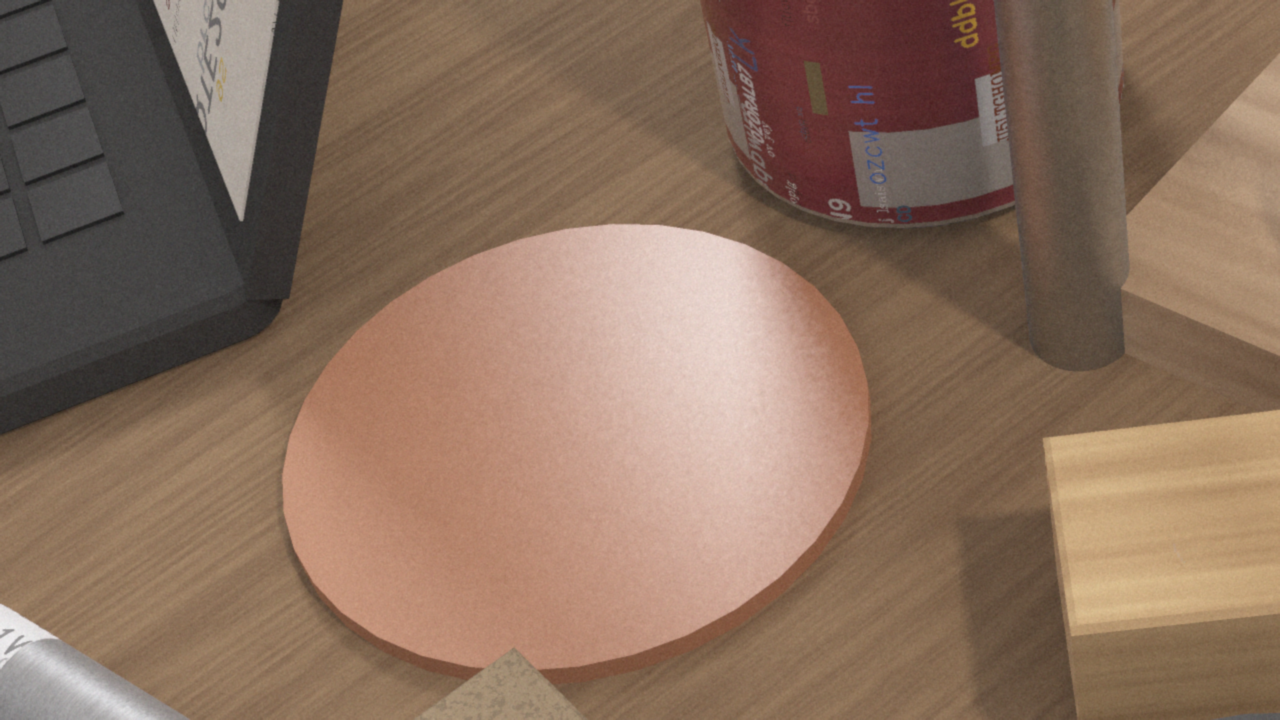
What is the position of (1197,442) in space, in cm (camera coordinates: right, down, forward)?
(8.0, 1.2, 36.8)

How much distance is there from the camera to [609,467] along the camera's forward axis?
1.397 ft

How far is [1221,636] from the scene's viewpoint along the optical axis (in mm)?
349

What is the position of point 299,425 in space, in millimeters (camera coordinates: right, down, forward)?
(-59, 11, 446)

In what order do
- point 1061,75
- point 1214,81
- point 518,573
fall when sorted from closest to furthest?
point 1061,75 < point 518,573 < point 1214,81

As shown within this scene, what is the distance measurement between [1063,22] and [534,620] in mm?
124

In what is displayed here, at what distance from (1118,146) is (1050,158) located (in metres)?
0.012

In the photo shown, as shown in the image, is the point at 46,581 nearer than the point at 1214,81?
Yes

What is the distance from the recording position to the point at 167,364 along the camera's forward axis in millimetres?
465

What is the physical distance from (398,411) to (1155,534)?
144 millimetres

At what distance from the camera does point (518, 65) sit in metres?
0.512

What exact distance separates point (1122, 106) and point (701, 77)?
0.082 metres

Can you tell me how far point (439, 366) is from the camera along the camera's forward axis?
0.450 meters

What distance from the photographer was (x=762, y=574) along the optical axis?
404 mm

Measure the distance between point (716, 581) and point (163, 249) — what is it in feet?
0.437

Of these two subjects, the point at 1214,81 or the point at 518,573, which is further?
the point at 1214,81

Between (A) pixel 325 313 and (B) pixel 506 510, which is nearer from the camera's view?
(B) pixel 506 510

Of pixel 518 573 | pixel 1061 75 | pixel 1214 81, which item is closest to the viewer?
pixel 1061 75

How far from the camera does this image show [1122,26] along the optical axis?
0.486m

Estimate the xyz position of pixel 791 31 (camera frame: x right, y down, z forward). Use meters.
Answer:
(0.025, -0.055, 0.428)

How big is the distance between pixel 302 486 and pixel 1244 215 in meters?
0.164

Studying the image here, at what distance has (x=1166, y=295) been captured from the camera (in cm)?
41.5

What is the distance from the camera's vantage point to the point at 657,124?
49.1 cm
